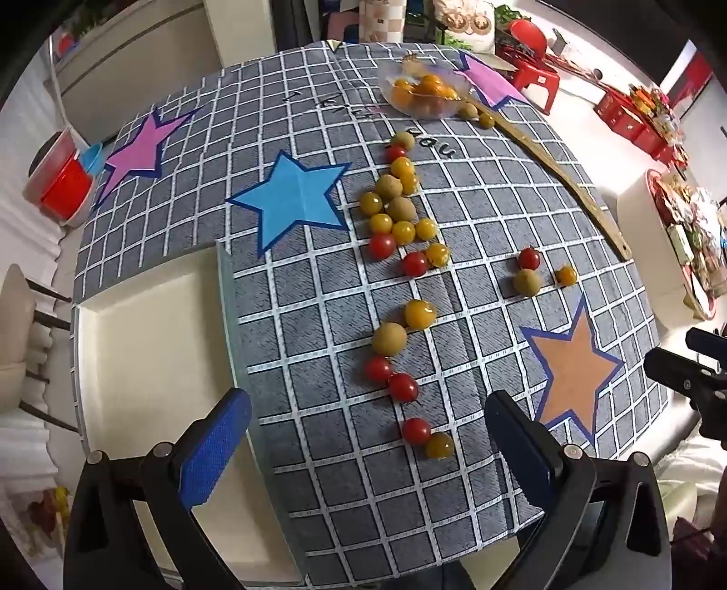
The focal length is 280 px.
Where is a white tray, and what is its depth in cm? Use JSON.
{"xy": [155, 355], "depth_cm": 21.2}
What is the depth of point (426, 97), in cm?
26.8
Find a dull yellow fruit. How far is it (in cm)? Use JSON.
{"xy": [390, 336], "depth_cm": 20.4}
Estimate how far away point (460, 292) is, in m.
0.232
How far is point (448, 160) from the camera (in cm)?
27.9
